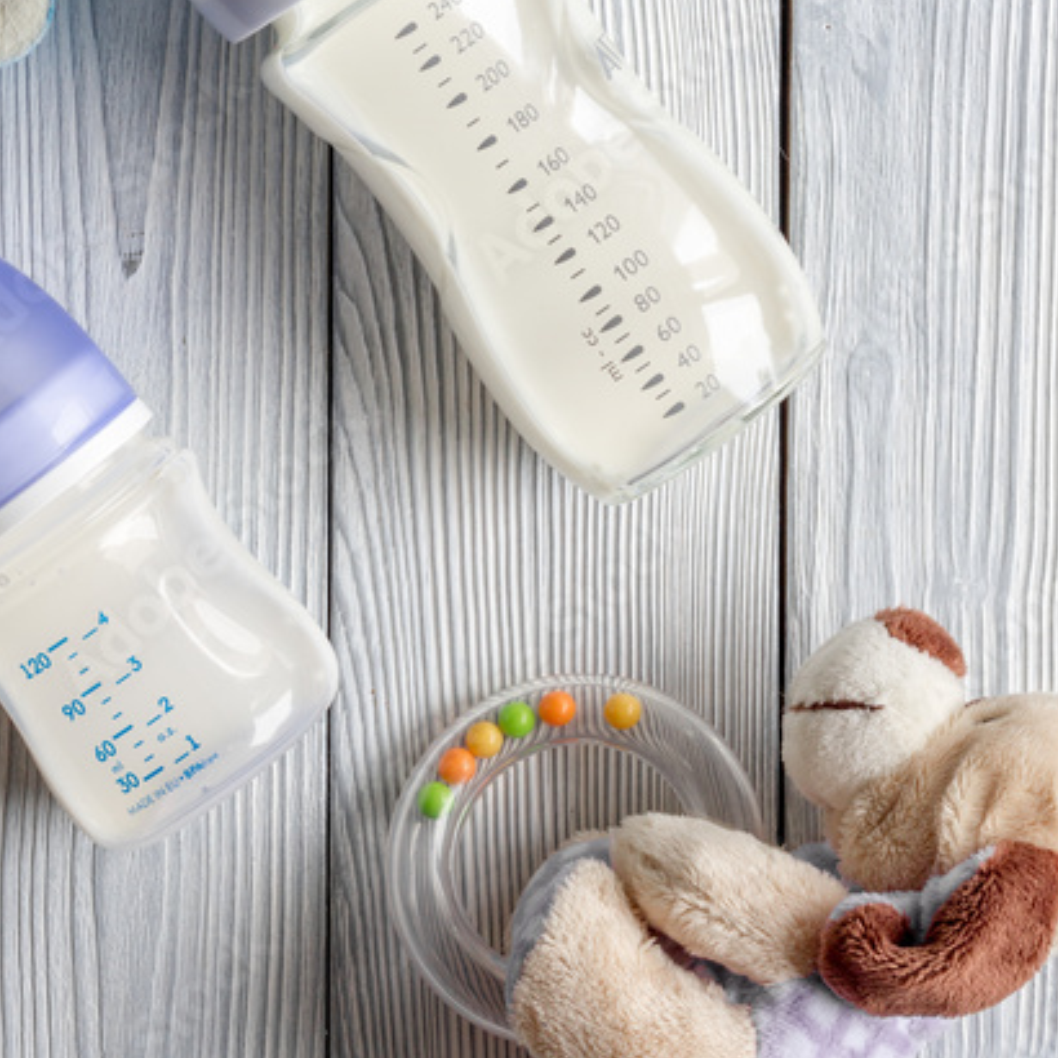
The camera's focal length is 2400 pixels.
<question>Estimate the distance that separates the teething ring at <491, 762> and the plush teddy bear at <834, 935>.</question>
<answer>9.2 centimetres</answer>
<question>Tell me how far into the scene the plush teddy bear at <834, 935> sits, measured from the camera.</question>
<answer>43.6 centimetres</answer>
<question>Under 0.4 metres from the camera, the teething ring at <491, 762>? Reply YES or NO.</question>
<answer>NO</answer>
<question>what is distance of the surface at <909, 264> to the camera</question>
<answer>51.2 centimetres</answer>
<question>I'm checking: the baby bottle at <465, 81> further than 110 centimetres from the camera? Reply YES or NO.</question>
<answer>NO</answer>
